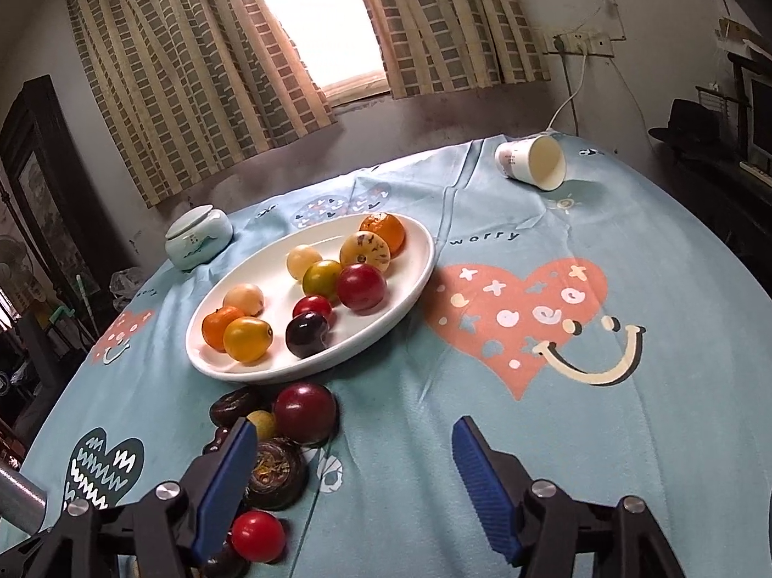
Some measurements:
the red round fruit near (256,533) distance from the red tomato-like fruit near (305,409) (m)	0.08
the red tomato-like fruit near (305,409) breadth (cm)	4
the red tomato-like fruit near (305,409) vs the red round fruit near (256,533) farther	red tomato-like fruit
